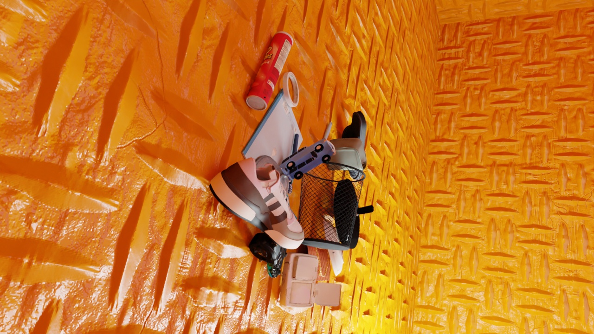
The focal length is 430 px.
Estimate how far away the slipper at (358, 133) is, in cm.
151.1
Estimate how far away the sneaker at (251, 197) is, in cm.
92.6
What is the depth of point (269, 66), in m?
0.987
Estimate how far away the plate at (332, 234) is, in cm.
134.6
